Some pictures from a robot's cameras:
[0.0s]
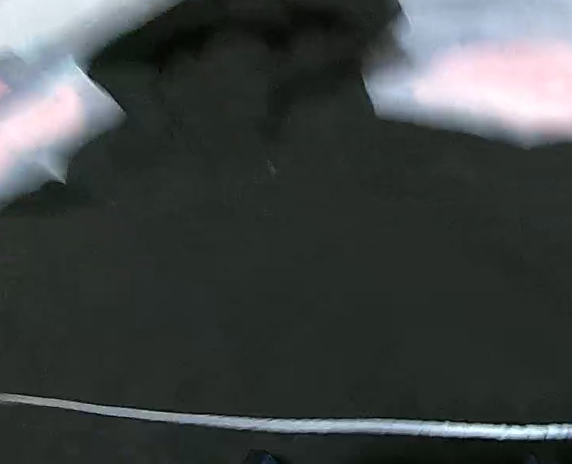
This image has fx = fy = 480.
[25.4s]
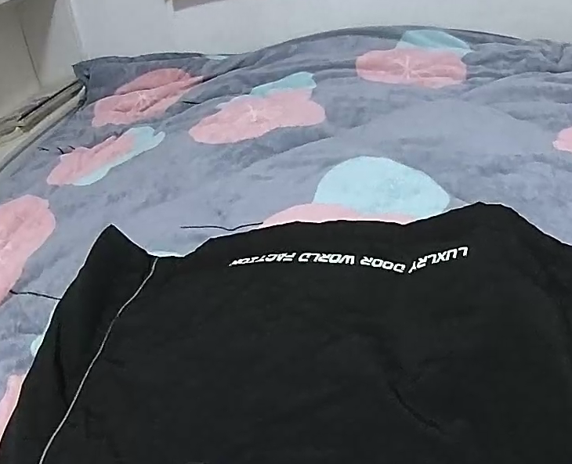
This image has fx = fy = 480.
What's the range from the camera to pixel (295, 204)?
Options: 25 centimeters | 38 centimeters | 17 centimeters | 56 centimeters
56 centimeters
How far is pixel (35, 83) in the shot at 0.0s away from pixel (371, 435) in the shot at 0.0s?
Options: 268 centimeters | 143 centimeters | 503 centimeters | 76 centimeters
76 centimeters
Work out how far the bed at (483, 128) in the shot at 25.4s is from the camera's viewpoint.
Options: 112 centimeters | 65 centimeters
65 centimeters
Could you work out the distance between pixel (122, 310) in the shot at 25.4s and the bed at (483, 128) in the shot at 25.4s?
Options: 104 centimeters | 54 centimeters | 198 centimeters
54 centimeters
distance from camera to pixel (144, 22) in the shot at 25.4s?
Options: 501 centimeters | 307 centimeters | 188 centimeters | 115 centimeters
115 centimeters
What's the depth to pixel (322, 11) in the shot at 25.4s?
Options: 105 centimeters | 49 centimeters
105 centimeters
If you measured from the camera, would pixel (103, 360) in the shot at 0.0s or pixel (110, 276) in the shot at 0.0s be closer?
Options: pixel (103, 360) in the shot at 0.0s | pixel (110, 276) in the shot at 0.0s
pixel (103, 360) in the shot at 0.0s
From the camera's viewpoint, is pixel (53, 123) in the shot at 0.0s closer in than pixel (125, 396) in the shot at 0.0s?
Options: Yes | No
No
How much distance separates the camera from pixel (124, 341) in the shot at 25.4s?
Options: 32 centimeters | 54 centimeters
32 centimeters
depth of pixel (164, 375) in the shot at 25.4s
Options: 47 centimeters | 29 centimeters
29 centimeters
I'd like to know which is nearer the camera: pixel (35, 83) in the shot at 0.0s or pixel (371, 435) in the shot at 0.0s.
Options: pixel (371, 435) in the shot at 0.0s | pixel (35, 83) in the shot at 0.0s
pixel (371, 435) in the shot at 0.0s
